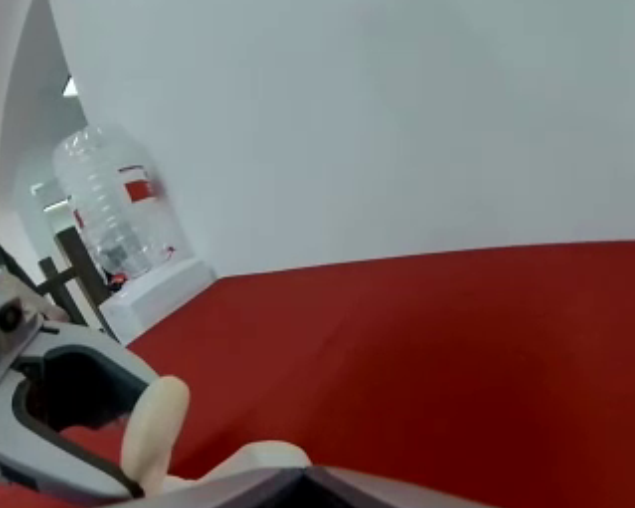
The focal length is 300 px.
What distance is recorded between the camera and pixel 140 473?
4.24 inches

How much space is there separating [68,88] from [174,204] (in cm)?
375.1

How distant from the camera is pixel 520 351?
0.874ft

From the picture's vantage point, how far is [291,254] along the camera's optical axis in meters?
0.761

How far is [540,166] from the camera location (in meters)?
0.445

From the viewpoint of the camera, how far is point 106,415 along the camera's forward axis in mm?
165

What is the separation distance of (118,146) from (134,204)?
0.638 ft

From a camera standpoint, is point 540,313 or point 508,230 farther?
point 508,230

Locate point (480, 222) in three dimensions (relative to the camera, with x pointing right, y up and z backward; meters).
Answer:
(0.294, 0.065, -0.524)

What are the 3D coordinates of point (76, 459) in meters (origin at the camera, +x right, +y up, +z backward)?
(-0.115, -0.092, -0.095)

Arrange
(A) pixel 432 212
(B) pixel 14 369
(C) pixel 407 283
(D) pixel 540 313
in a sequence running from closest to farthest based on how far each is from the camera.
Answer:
(B) pixel 14 369, (D) pixel 540 313, (C) pixel 407 283, (A) pixel 432 212

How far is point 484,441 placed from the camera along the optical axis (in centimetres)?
18.9

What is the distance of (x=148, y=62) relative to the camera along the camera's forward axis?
2.456 feet

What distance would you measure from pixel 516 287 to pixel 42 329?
1.665 feet

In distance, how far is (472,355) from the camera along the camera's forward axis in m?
0.284

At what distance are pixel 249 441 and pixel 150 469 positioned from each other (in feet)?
0.537

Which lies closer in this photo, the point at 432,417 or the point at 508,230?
the point at 432,417

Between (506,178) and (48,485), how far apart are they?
642 millimetres

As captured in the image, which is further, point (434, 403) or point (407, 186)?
point (407, 186)

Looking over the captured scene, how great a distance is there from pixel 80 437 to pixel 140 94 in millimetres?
921

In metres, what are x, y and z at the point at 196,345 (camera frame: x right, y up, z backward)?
(-0.225, -0.164, -0.509)

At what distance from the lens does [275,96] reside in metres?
0.626

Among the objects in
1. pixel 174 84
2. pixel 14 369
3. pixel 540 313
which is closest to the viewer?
pixel 14 369
